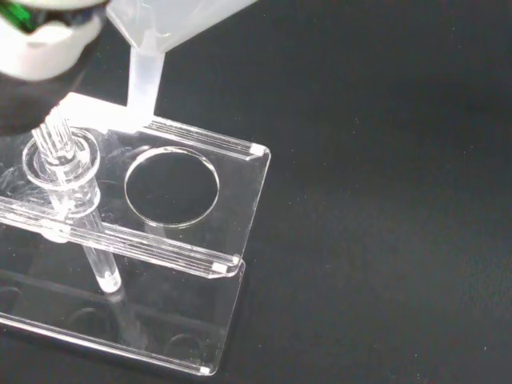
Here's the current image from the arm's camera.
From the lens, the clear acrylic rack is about 0.23 m away.
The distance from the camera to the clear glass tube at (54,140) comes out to 0.23 m.
